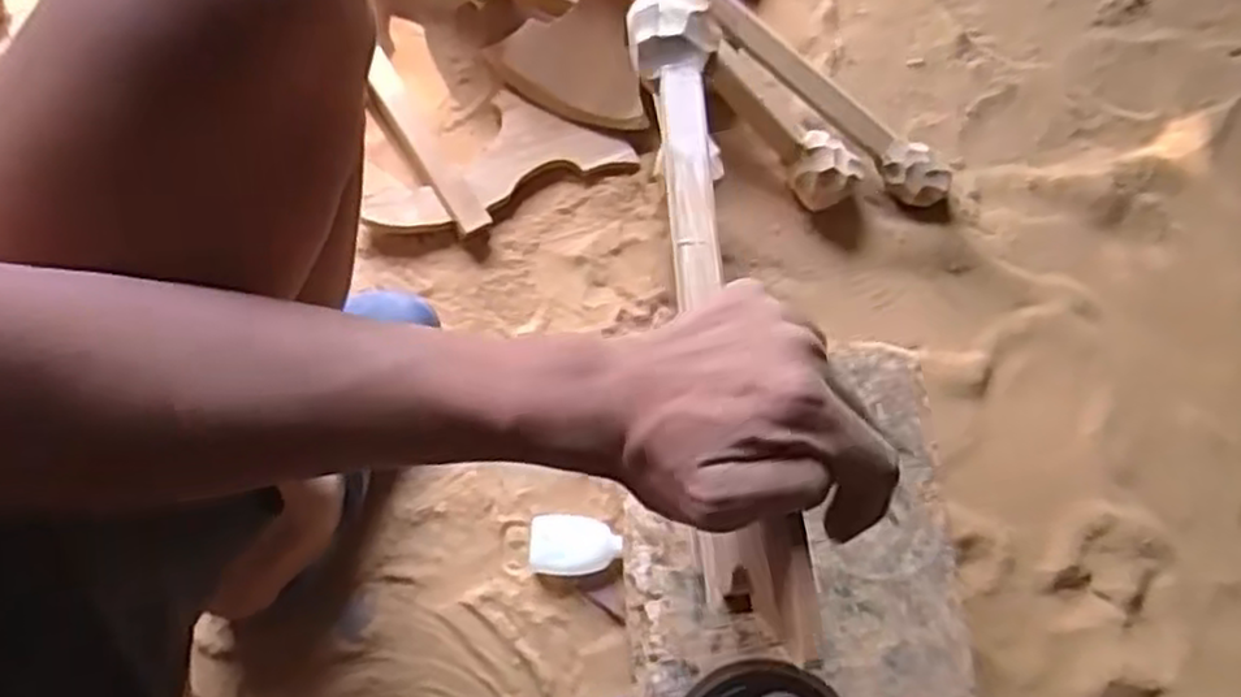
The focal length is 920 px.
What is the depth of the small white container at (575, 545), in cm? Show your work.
Edge pixels: (528, 546), (623, 546)
Actual size ≈ 7.4 cm
Apparent size = 623 − 528 = 95 px
Distance = focal length × actual size ÷ apparent size = 920 × 7.4 ÷ 95 = 71.7 cm
